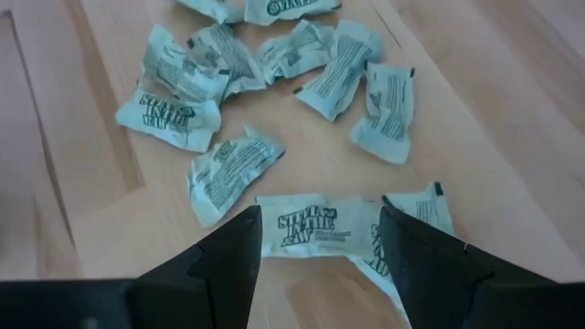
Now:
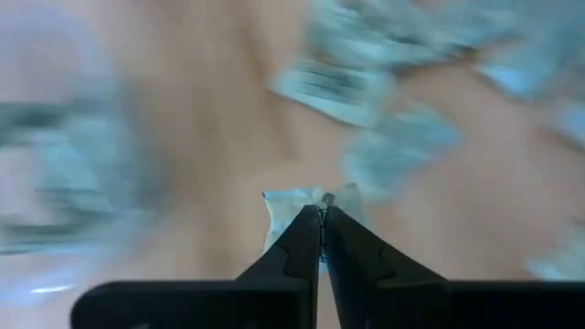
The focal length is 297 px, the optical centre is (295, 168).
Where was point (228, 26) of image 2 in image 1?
[72, 62]
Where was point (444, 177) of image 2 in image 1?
[274, 190]
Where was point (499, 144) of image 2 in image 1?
[316, 158]
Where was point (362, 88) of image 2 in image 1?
[196, 116]
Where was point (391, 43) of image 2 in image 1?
[219, 76]
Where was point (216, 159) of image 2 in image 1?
[57, 196]
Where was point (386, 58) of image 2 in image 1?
[215, 89]
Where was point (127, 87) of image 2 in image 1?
out of view
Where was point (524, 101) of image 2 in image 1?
[332, 121]
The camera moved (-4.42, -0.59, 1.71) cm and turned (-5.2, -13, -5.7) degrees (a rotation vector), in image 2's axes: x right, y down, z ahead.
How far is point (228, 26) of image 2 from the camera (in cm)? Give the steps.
In image 1: (72, 62)
Lens distortion: small
With the camera's turn undone = (72, 62) rotated by (5.2, 13, 5.7) degrees = (169, 29)
Disparity in x = 169 - 228 = -59 px
Pixels from centre = 169 - 295 = -126 px
Depth = (focal length · move right - pixels from centre · move ahead) / disparity = (297 · (-4.42) - (-126) · 1.71) / (-59) = (-1312.74 - (-215.46)) / (-59) = -1097.28 / (-59) = 18.6 cm
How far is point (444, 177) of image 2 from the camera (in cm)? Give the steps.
In image 1: (274, 190)
Lens distortion: small
With the camera's turn undone = (274, 190) rotated by (5.2, 13, 5.7) degrees = (341, 164)
Disparity in x = 341 - 444 = -103 px
Pixels from centre = 341 - 295 = 46 px
Depth = (focal length · move right - pixels from centre · move ahead) / disparity = (297 · (-4.42) - 46 · 1.71) / (-103) = (-1312.74 - 78.66) / (-103) = -1391.4 / (-103) = 13.5 cm
